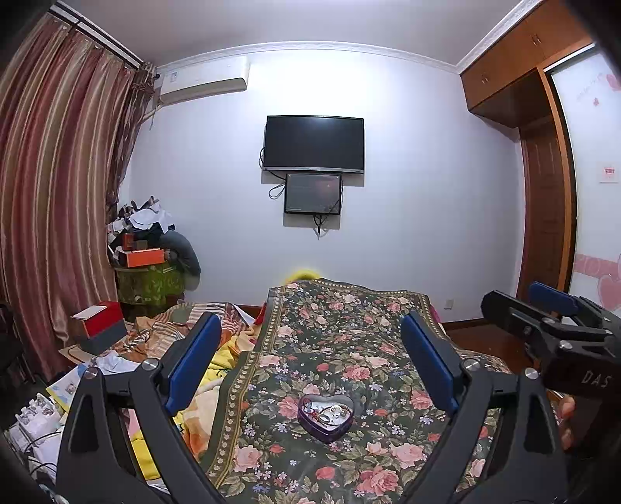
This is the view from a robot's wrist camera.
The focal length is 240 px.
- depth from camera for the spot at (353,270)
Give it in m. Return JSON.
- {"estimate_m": 1.80}
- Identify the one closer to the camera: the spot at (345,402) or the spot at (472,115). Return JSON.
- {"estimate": "spot at (345,402)"}
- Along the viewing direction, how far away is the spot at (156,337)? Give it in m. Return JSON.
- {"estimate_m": 0.79}
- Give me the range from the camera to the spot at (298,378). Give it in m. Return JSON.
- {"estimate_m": 0.47}
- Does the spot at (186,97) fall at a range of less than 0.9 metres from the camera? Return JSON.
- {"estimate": false}
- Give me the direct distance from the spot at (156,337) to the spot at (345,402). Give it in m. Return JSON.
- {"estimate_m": 0.83}
